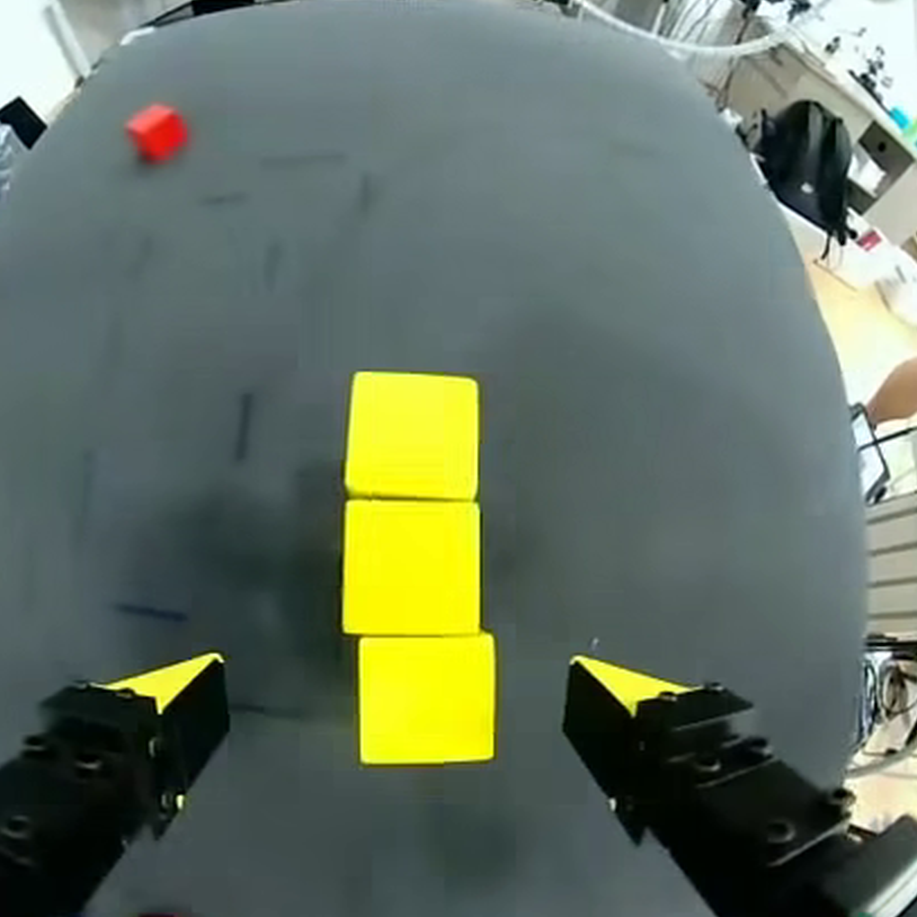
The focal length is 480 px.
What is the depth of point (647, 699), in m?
0.074
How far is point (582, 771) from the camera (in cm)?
17.4
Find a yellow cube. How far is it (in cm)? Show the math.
Position in the image: (413, 422)
Opposite edges: (351, 434), (477, 438)
Apparent size = √((477 - 351)² + (438 - 434)²) = 126 px
True size ≈ 3.0 cm
Depth = focal length × true size / apparent size = 480 × 3.0 / 126 = 11.4 cm
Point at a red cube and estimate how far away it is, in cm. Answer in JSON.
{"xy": [158, 129], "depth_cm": 22.7}
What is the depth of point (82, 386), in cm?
21.1
